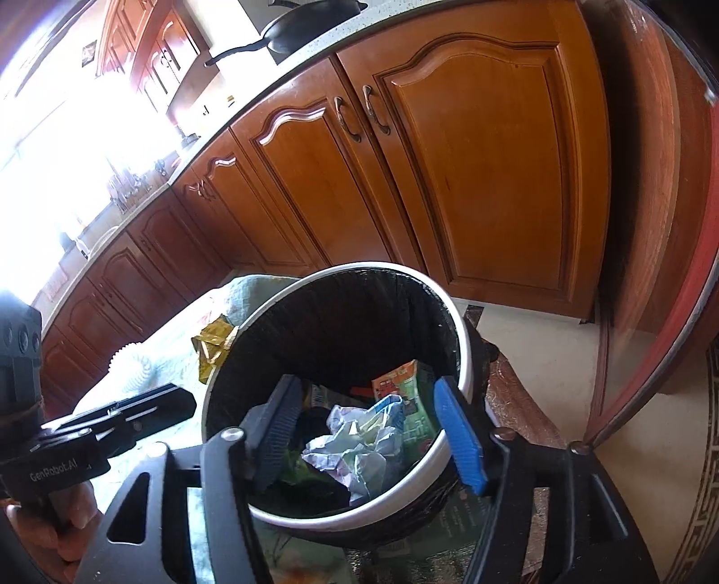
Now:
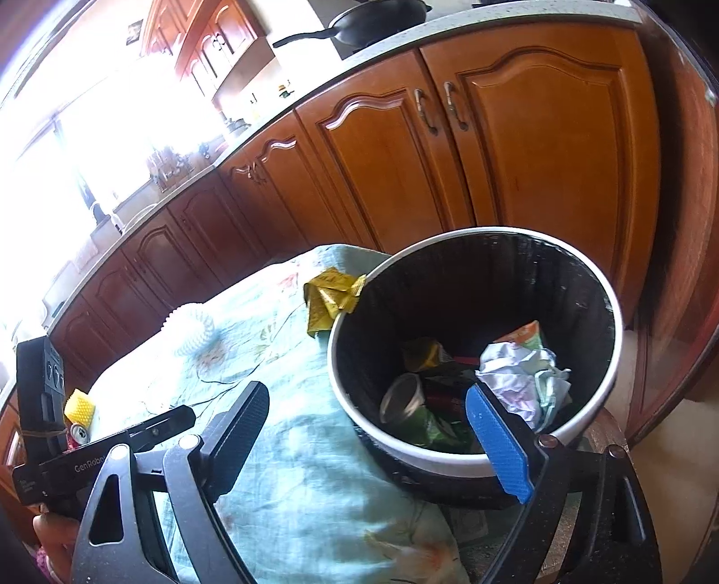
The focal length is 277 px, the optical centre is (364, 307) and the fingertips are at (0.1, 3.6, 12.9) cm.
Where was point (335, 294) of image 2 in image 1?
[211, 348]
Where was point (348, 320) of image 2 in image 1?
[224, 372]
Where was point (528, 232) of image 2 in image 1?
[397, 266]
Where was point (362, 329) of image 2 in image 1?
[242, 378]
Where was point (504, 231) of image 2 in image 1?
[375, 266]
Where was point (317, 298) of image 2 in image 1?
[202, 350]
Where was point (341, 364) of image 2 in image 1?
[212, 415]
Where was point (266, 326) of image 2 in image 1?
[184, 366]
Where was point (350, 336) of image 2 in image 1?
[228, 386]
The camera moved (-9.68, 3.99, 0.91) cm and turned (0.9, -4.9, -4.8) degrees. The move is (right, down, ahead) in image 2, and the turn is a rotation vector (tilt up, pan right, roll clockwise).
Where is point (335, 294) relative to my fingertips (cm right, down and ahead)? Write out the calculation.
Match in image 1: (211, 348)
Lens distortion: too large to triangulate
Depth ≈ 22.4 cm
Right of the camera = (x - centre x) * depth / focal length = (335 - 364) * 22.4 / 277 = -2.3 cm
Down from the camera = (y - centre y) * depth / focal length = (294 - 307) * 22.4 / 277 = -1.1 cm
From the fingertips = (right, down, depth) - fingertips = (-2.3, -1.1, 22.4) - (0.1, 3.6, 12.9) = (-2.4, -4.7, 9.5) cm
Between the fingers? no
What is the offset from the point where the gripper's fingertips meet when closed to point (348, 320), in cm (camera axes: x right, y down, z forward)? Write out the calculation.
Match in image 1: (224, 372)
Lens distortion: too large to triangulate
Depth ≈ 21.6 cm
Right of the camera = (x - centre x) * depth / focal length = (348 - 364) * 21.6 / 277 = -1.2 cm
Down from the camera = (y - centre y) * depth / focal length = (320 - 307) * 21.6 / 277 = 1.0 cm
From the fingertips = (right, down, depth) - fingertips = (-1.2, 1.0, 21.6) - (0.1, 3.6, 12.9) = (-1.3, -2.6, 8.7) cm
Between the fingers? no
